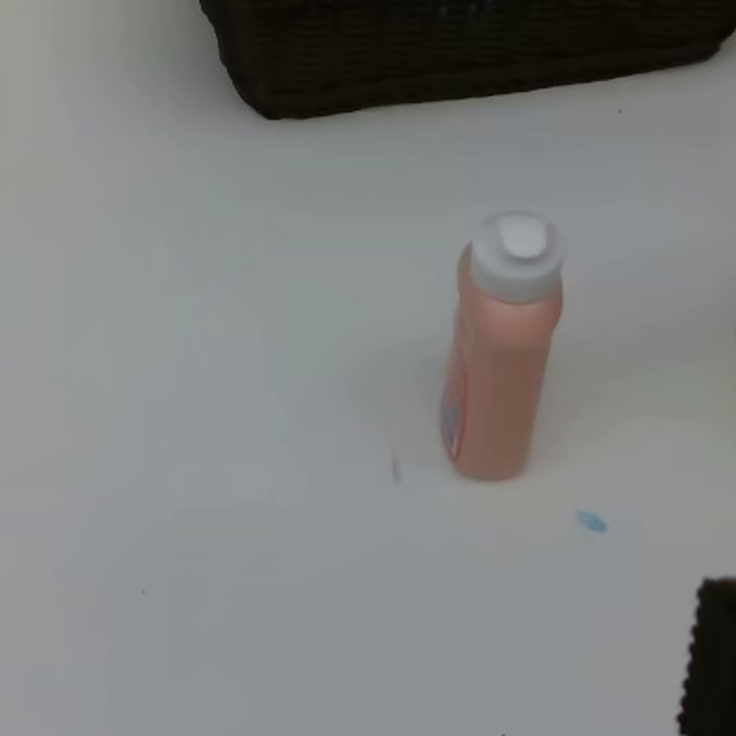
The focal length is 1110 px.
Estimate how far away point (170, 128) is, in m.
0.54
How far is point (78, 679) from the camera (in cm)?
38.2
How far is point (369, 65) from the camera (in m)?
0.52
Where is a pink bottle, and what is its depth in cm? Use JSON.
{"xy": [511, 268], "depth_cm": 34.0}
